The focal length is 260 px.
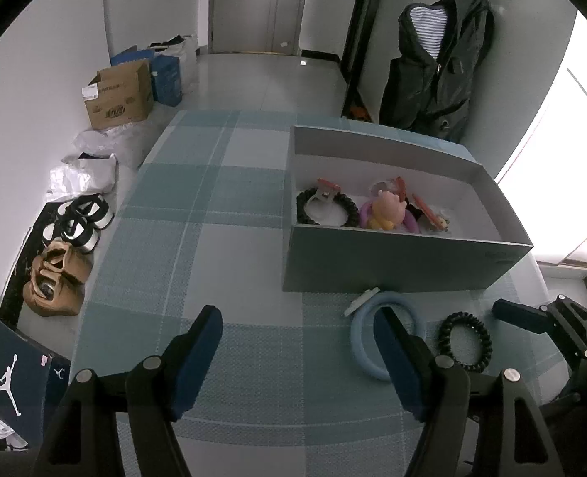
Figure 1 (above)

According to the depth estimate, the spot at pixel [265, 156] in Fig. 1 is 24.3 cm from the camera.
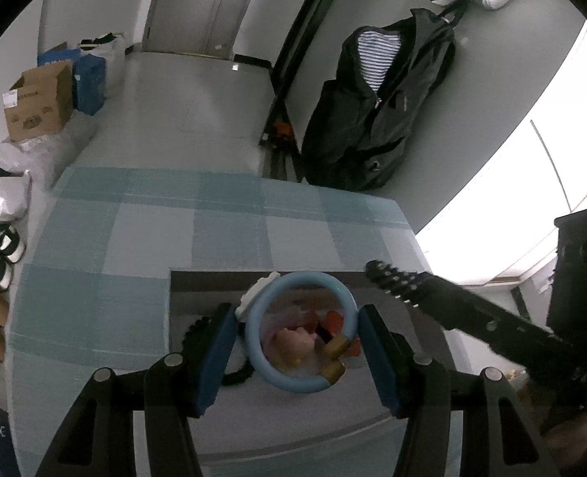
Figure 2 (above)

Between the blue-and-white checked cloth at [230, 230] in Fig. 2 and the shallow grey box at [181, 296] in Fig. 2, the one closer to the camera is the shallow grey box.
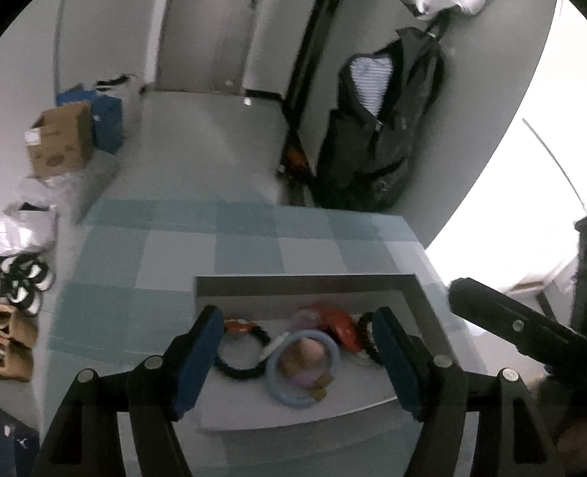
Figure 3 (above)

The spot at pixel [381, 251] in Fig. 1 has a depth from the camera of 12.6 cm.
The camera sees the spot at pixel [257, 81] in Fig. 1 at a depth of 142.9 cm.
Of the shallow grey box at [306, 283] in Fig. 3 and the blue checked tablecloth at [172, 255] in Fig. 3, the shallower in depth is the shallow grey box.
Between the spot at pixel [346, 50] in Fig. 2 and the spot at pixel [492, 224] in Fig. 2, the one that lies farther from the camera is the spot at pixel [492, 224] in Fig. 2.
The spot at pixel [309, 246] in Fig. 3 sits 29.1 cm from the camera.
